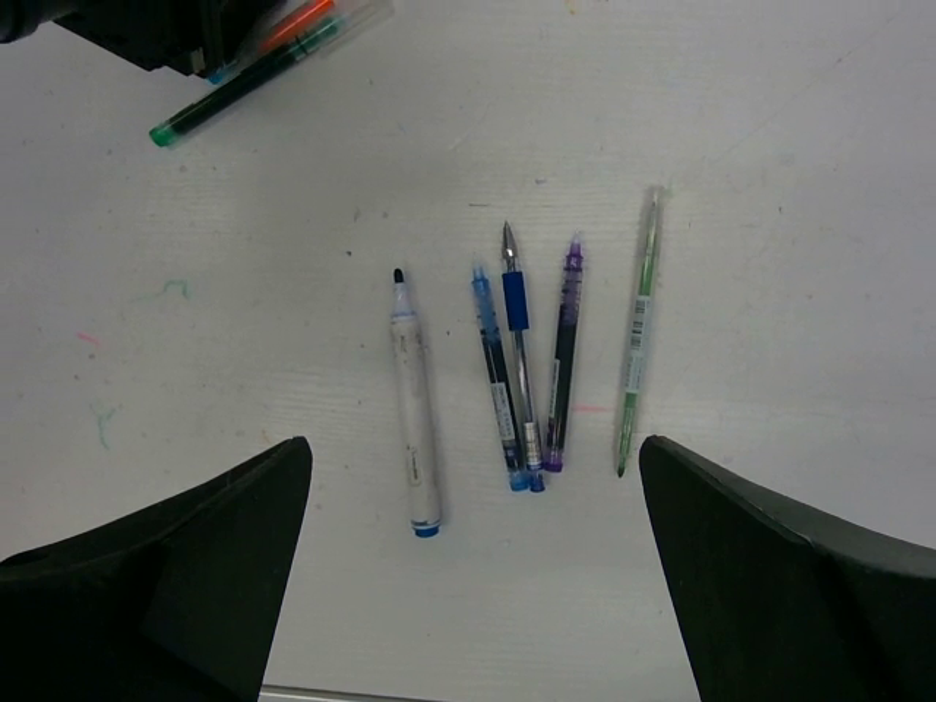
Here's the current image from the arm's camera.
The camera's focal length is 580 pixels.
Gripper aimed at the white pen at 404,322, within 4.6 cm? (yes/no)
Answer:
No
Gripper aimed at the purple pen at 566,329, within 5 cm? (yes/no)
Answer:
No
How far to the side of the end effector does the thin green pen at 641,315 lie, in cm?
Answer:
Approximately 8.0 cm to the right.
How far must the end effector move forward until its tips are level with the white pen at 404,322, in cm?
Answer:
The white pen at 404,322: 11.8 cm.
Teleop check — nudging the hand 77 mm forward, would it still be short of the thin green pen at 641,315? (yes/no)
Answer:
Yes
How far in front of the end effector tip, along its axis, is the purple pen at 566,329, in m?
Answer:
About 0.112 m, forward only.
